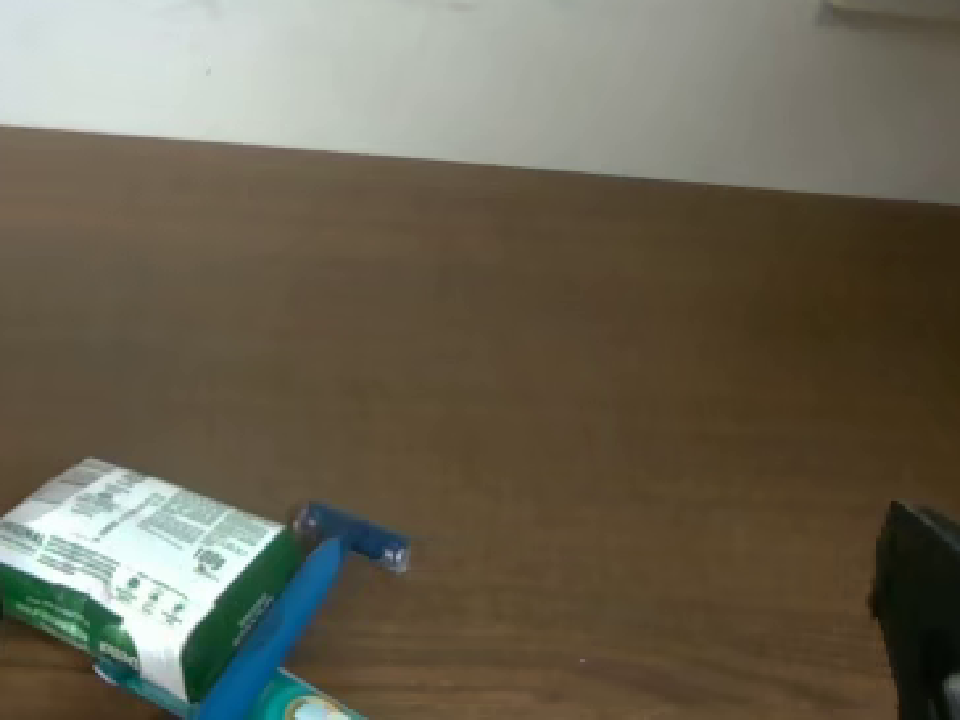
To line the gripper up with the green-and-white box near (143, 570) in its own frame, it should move 7.6 centimetres left and 11.6 centimetres down.
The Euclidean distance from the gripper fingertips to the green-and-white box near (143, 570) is 18.0 centimetres.
